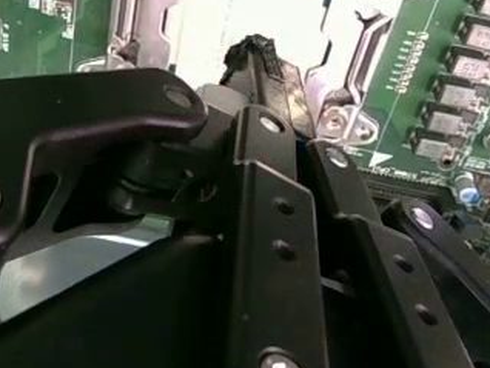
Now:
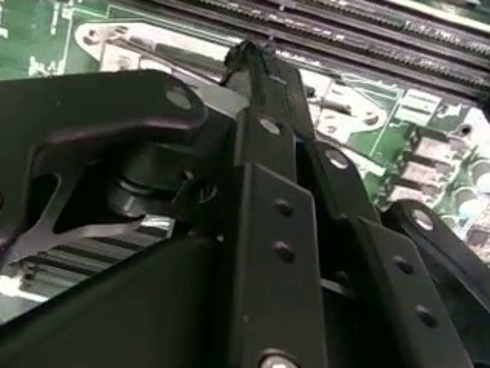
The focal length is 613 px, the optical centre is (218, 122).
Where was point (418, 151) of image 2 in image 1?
[483, 11]
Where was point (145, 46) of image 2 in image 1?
out of view
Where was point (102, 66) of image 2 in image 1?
out of view
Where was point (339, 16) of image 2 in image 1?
out of view
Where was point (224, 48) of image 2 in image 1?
out of view
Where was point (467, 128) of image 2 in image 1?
out of view
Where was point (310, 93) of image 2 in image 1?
out of view
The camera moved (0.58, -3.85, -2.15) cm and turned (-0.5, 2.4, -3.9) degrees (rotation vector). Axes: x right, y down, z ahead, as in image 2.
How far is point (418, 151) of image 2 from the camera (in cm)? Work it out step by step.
In image 1: (483, 11)
Lens distortion: small
Without the rotation = (483, 11) rotated by (0.5, -2.4, 3.9) degrees = (460, 25)
Disparity in y = 25 - 151 = -126 px
Pixels from centre = 25 - 122 = -97 px
Depth = (focal length × move down - pixels from centre × move ahead) / disparity = (613 × (-3.85) - (-97) × (-2.15)) / (-126) = (-2360.05 - 208.55) / (-126) = -2568.6 / (-126) = 20.4 cm
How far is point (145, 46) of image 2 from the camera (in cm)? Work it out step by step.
In image 1: out of view, so can't triangulate
Depth ≈ 19.1 cm
